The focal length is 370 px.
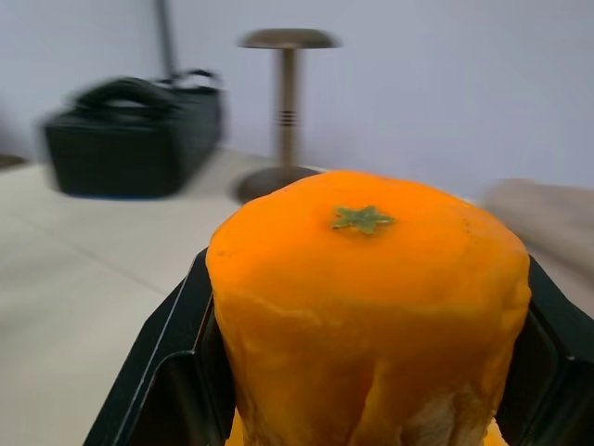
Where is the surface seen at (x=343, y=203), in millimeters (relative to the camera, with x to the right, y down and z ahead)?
(10, -3, 67)

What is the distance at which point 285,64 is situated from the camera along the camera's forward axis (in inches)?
16.95

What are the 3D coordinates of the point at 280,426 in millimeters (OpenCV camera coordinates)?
(-2, 34, 61)

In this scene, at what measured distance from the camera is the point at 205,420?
64 mm

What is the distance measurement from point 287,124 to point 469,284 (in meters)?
0.449

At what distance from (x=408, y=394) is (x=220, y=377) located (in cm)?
3.1

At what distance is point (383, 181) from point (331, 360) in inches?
1.52

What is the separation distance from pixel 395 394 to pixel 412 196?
0.035 metres

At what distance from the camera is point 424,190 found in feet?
0.239

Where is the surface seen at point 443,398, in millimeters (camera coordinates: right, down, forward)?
(24, 27, 56)

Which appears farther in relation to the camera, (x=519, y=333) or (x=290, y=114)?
(x=290, y=114)

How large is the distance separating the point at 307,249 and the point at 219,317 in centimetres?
1.9

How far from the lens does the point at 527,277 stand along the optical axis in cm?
6.4

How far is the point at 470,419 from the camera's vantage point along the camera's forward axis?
0.207 feet

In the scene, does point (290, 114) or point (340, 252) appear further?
point (290, 114)

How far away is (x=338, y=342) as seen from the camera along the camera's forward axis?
0.052 metres

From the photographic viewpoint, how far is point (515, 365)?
6.4 centimetres

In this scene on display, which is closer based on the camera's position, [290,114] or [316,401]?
[316,401]

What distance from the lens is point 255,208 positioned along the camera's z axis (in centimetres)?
6.9

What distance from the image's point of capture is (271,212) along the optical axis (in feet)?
0.219
